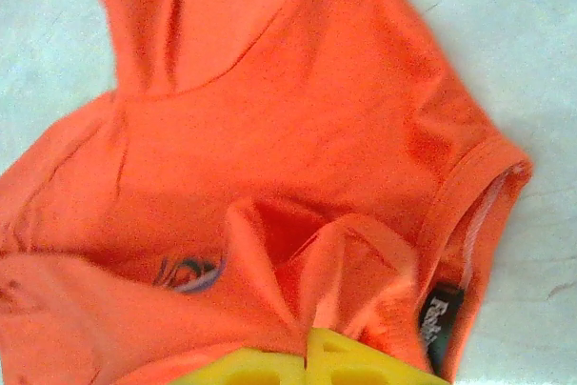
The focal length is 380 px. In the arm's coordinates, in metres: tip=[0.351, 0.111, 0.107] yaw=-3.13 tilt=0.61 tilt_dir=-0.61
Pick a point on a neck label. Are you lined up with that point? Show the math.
Neck label: at (439, 314)
Spot straight below the gripper: (381, 281)
Error right in the image ≈ 0.017 m
Error up in the image ≈ -0.021 m
Image right, in the arm's axes = (cos(yaw), sin(yaw)) = (cos(-3.13), sin(-3.13)) = (-1.000, -0.012)
Image up, in the arm's axes = (-sin(yaw), cos(yaw)) = (0.012, -1.000)
Move = error right × image right + error up × image up = 0.017 × (-1.000, -0.012) + (-0.021) × (0.012, -1.000) = (-0.017, 0.021) m
Goal = tip + move = (0.351, 0.111) + (-0.017, 0.021) = (0.334, 0.132) m
Distance to move = √((-0.017)² + 0.021²) = 0.027 m
Lined up (within 0.02 m)? 0.027 ≥ 0.02, so no
